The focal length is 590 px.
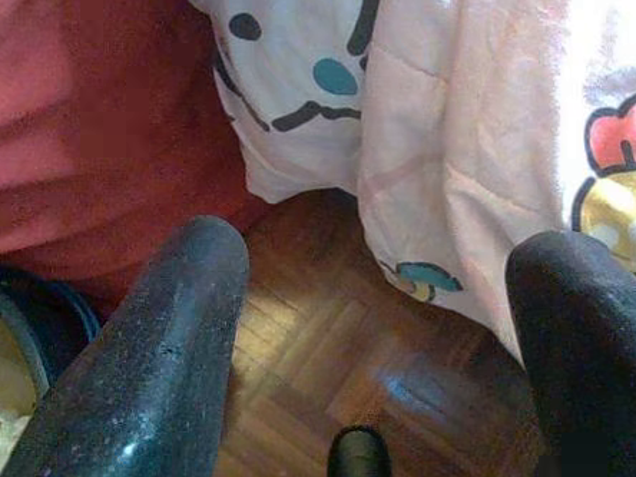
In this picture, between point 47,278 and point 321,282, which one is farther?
point 321,282

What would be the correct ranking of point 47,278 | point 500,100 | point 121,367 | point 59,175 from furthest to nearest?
1. point 47,278
2. point 59,175
3. point 500,100
4. point 121,367

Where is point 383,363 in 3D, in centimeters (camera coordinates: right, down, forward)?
(7.5, 14.4, 66.6)

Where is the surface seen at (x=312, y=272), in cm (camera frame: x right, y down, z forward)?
(-0.6, 4.1, 69.0)

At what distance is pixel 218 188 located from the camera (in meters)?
0.540

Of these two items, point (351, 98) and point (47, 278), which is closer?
point (351, 98)

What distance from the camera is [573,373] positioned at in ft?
0.258

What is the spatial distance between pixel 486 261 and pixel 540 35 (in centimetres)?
13.1

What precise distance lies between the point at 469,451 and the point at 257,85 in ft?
1.583

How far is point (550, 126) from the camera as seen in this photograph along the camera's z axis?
25.5 centimetres

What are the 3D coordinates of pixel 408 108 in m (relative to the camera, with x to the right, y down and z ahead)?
(0.047, -0.067, 0.295)

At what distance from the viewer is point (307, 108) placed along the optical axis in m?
0.354

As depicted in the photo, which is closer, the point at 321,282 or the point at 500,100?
the point at 500,100

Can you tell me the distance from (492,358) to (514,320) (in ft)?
1.946

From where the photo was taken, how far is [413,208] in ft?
1.143

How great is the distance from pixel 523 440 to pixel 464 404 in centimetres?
7.4

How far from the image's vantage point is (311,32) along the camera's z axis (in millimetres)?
309

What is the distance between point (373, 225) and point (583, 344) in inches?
12.68

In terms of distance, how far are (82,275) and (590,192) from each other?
40.5 cm

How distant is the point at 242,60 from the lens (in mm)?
355

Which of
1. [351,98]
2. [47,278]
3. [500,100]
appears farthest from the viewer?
[47,278]

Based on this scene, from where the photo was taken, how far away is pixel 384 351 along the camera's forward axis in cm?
66.9

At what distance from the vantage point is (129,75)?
386 mm
